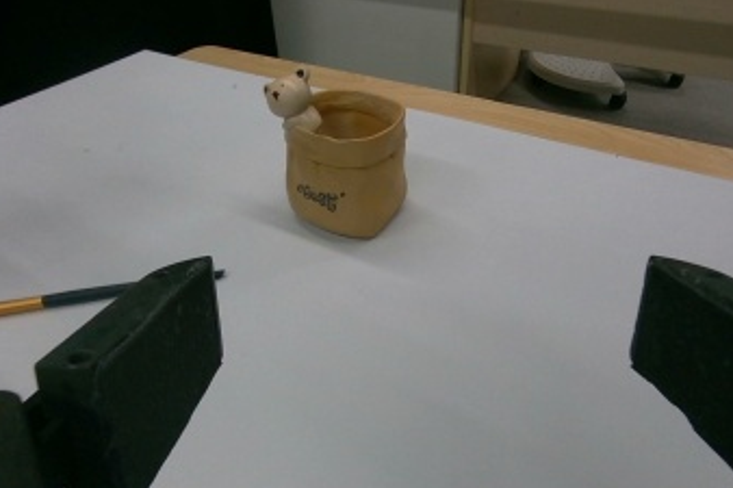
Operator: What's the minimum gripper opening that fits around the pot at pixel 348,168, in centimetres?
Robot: 8.0 cm
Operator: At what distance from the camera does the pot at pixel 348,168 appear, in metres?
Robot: 0.283 m
